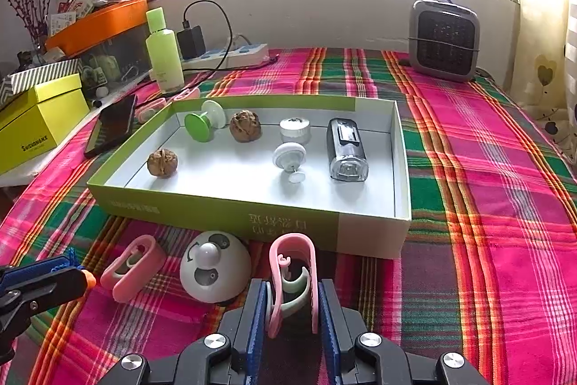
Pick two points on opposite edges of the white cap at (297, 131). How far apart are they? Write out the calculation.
Real size ≈ 2.6 cm
Endpoints: (280, 131), (309, 131)
Apparent size = 309 - 280 = 29 px
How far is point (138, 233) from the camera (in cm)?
19.3
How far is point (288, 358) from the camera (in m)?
0.125
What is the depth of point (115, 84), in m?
0.513
